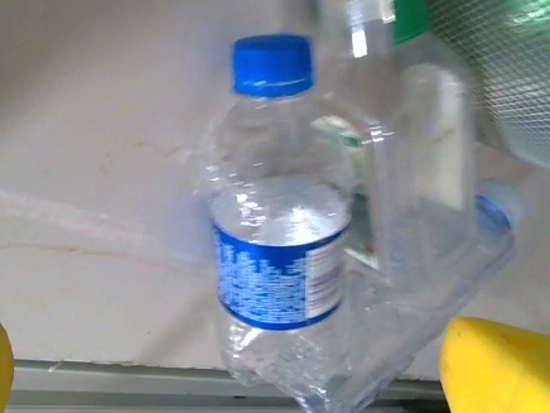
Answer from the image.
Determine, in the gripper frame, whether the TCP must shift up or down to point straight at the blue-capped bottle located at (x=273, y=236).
Down.
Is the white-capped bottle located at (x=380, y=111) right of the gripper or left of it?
Right.
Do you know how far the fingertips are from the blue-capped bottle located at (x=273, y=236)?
96 millimetres.
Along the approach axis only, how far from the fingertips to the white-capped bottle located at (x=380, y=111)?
123 millimetres.
